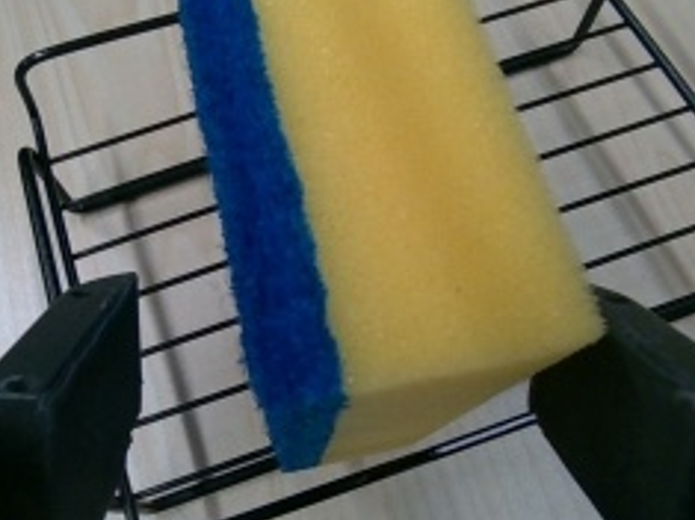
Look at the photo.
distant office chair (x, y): No distant office chair in view
